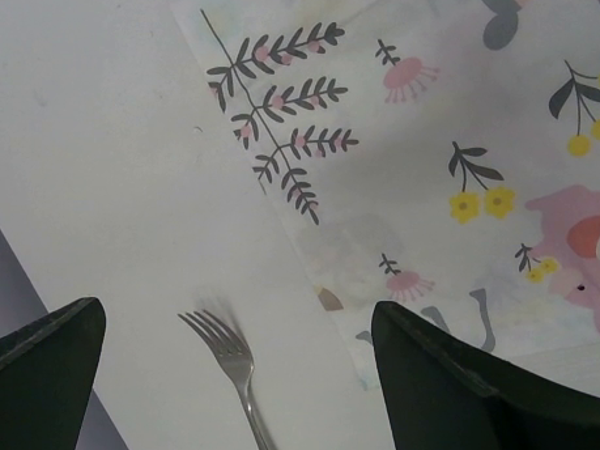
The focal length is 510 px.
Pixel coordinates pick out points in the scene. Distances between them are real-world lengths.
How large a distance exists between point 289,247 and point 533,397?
8.06 inches

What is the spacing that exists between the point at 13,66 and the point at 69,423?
10.36 inches

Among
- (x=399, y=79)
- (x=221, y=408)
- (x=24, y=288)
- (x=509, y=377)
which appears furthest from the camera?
(x=24, y=288)

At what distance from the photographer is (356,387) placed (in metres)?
0.294

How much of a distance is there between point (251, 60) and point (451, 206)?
0.384ft

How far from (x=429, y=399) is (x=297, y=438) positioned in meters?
0.245

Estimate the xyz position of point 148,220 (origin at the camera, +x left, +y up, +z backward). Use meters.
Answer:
(0.092, 0.003, -0.306)

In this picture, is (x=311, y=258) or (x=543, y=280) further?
(x=311, y=258)

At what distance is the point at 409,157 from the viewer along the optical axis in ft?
0.788

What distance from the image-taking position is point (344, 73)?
0.238m

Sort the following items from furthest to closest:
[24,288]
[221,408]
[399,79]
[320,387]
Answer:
[24,288], [221,408], [320,387], [399,79]

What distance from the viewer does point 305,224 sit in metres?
0.270

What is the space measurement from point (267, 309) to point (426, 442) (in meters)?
0.198

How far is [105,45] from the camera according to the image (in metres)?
0.276

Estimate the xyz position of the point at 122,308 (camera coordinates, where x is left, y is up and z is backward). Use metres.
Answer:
(0.122, -0.057, -0.340)

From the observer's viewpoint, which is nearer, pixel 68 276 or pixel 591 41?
pixel 591 41

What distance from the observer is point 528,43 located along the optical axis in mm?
210

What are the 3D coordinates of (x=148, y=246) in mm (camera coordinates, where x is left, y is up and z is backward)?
(95, -13, -313)

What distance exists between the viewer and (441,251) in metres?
0.250

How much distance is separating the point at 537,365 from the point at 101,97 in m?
0.271

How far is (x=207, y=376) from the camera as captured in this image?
0.333 meters

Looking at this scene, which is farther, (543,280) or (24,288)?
(24,288)

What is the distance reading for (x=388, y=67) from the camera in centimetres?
23.1
